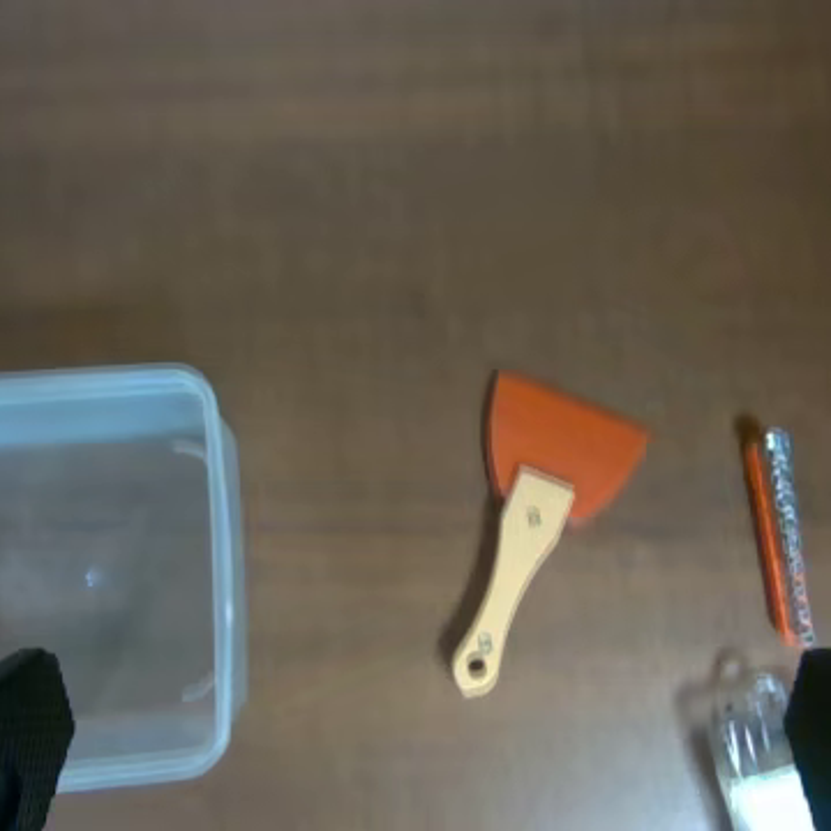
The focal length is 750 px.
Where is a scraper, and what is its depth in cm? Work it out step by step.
Pixel: (566, 451)
Edges: (459, 686), (576, 399)
Apparent size = √((576 − 459)² + (686 − 399)²) = 310 px
Actual size ≈ 18.0 cm
Distance = focal length × actual size ÷ apparent size = 750 × 18.0 ÷ 310 = 43.5 cm
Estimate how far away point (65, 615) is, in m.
0.432
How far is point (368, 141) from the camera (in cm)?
49.8
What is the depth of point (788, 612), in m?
0.432
